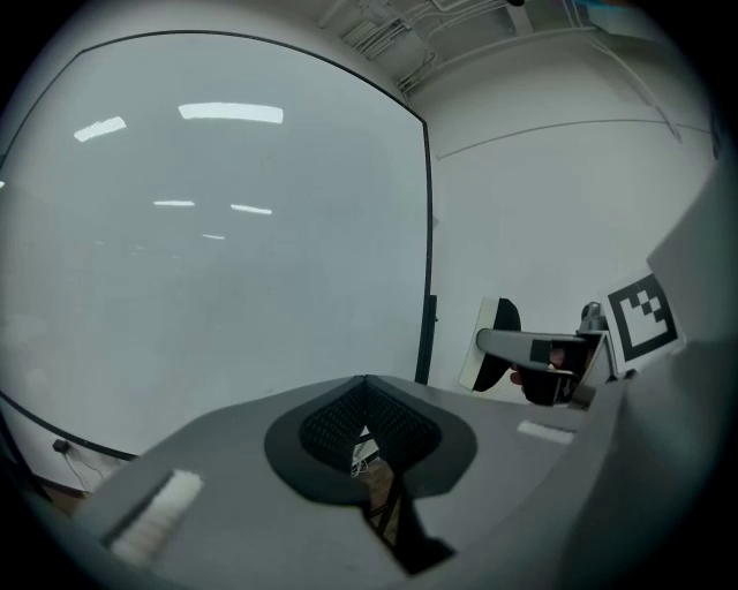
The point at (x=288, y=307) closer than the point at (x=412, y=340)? yes
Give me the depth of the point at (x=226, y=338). Looking through the camera, the point at (x=226, y=338) is about 18.2 cm away.
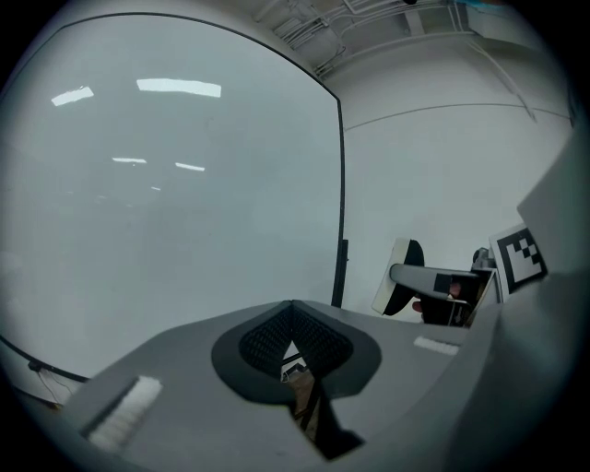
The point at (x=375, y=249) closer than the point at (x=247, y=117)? no
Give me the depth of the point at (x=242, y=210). Looking through the camera, the point at (x=242, y=210) is about 21.9 cm away.
